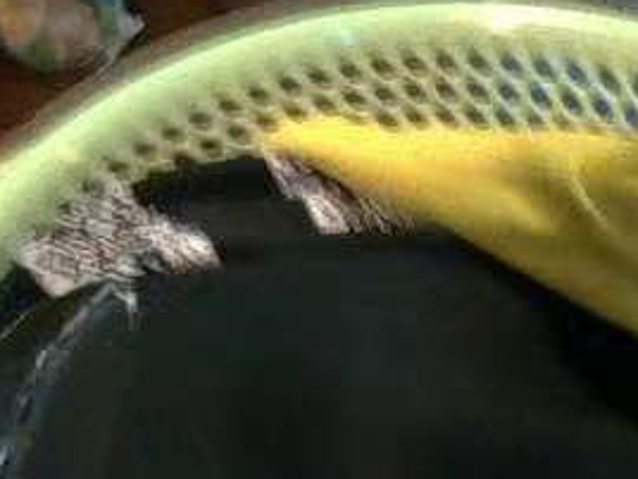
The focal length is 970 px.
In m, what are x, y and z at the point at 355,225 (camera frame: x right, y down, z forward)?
(0.011, -0.004, 0.282)

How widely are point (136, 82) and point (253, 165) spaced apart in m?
0.050

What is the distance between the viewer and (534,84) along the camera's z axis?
314 mm

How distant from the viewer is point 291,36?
1.066 ft

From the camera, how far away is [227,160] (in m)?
0.302

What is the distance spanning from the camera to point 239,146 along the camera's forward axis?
0.310m

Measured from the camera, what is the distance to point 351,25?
0.326m

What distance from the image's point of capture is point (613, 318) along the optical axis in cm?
23.8

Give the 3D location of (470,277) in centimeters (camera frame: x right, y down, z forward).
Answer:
(4.1, 1.0, 26.2)

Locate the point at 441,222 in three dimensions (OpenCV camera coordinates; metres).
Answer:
(0.034, -0.005, 0.274)

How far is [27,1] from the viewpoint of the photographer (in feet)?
1.480

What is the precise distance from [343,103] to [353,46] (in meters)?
0.020

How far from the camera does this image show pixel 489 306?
0.253 meters

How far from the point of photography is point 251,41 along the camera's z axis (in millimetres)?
324
